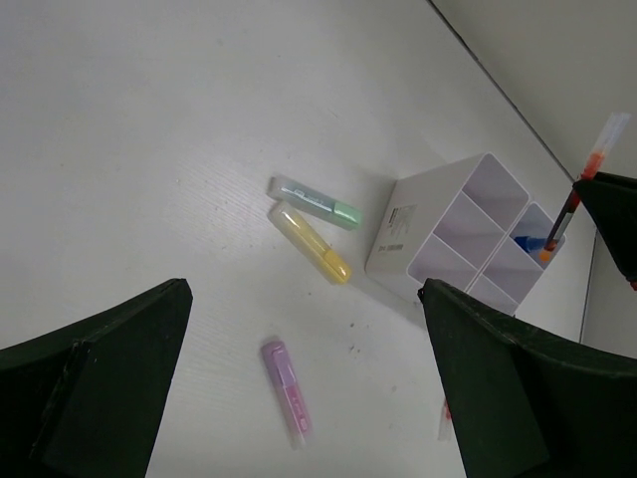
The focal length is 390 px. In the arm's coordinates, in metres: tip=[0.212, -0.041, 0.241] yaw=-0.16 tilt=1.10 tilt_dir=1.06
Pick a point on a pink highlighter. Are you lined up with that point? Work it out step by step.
Pink highlighter: at (286, 390)
Spot straight below the gripper: (167, 286)
Gap right in the image ≈ 0.119 m
Gap up in the image ≈ -0.107 m
Image right, in the arm's axes = (cos(yaw), sin(yaw)) = (cos(-0.16), sin(-0.16)) = (0.987, -0.159)
Image up, in the arm's axes = (-sin(yaw), cos(yaw)) = (0.159, 0.987)
Move = gap right × image right + gap up × image up = 0.119 × (0.987, -0.159) + (-0.107) × (0.159, 0.987) = (0.100, -0.125) m
Goal = tip + move = (0.212, -0.041) + (0.100, -0.125) = (0.312, -0.166) m
Distance to move = √(0.100² + (-0.125)²) = 0.160 m
Lined up (within 0.02 m)? 0.160 ≥ 0.02, so no
